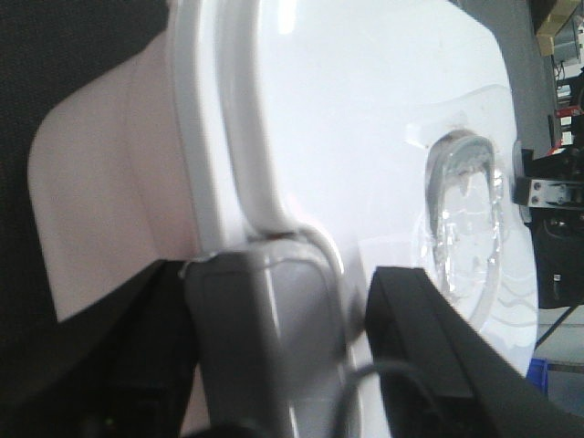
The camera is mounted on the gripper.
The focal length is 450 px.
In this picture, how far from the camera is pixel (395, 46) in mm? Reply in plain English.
Somewhere near 152 mm.
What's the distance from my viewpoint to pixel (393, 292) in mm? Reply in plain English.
Somewhere near 97 mm.
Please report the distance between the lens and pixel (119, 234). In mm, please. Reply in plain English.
About 134 mm from the camera.
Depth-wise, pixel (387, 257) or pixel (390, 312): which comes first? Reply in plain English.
Pixel (390, 312) is closest.
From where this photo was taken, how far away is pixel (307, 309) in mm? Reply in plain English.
The camera is 98 mm from pixel (307, 309).
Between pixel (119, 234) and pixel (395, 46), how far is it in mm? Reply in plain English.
Just about 108 mm.
